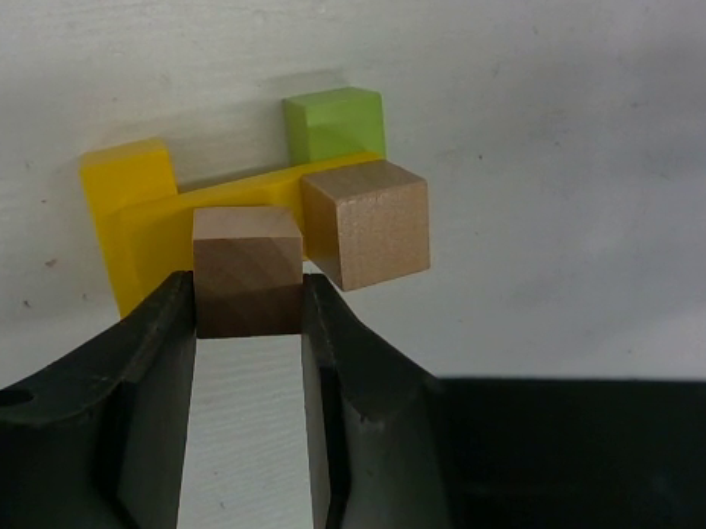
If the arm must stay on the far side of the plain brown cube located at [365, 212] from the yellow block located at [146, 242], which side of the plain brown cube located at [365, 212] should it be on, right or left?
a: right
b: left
a
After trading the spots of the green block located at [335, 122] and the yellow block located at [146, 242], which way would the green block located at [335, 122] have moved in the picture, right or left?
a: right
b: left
b
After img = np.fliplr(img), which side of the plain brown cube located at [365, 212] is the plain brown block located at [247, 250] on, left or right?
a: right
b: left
a
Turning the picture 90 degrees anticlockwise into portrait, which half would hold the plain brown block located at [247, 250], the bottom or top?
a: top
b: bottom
b
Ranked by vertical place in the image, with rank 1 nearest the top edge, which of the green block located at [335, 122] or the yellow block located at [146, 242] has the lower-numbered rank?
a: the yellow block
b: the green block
b
